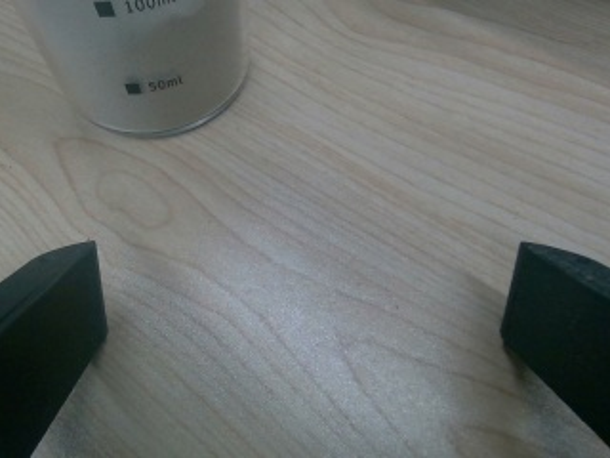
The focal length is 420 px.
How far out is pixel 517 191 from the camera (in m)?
0.11

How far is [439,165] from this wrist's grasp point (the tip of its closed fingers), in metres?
0.04

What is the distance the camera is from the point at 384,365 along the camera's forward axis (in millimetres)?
89

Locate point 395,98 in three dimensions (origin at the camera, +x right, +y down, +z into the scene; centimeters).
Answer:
(2.6, -3.9, 12.6)

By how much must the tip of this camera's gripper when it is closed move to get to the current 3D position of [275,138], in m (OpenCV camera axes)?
(-0.006, -0.032, 0.003)

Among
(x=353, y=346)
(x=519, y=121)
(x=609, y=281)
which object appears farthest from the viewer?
(x=519, y=121)

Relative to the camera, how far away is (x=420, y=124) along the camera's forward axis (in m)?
0.12

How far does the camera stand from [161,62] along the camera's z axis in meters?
0.09

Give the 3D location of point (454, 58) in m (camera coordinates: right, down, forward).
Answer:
(0.047, -0.054, 0.136)

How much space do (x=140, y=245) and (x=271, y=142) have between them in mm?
45

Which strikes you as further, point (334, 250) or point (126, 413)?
point (334, 250)

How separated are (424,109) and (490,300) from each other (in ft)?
0.19

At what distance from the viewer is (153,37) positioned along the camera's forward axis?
0.282 feet

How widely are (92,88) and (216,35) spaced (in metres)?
0.03

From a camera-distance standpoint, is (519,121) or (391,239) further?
(519,121)

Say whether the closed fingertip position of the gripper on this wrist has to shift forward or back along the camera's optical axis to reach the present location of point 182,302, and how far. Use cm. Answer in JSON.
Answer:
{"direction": "back", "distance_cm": 2.1}

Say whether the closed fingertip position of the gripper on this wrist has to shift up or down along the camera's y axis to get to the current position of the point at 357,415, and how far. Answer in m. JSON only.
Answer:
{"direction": "down", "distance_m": 0.031}

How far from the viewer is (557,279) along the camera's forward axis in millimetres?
72

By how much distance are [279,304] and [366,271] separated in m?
0.02

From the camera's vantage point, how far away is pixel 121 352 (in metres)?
0.09

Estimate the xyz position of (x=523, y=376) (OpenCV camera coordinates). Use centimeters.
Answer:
(4.5, 3.1, 9.0)

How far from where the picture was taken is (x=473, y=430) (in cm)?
8.5

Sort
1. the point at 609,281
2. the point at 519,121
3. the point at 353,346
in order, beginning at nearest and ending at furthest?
the point at 609,281 < the point at 353,346 < the point at 519,121

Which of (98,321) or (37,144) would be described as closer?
(98,321)

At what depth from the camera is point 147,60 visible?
0.09 meters

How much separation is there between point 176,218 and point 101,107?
35 millimetres

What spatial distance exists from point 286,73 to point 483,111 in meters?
0.06
